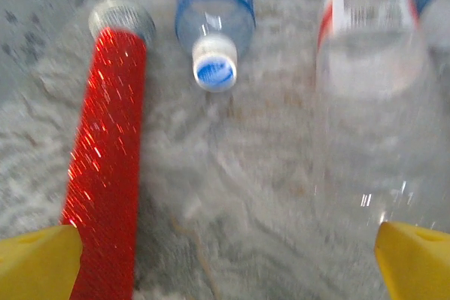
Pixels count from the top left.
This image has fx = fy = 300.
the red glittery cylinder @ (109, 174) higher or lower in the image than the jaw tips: higher
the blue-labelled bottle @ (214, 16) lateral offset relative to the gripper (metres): 0.008 left
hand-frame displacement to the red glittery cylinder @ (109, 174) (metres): 0.065 left; 0.022 down; 0.068 forward
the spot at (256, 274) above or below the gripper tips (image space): below
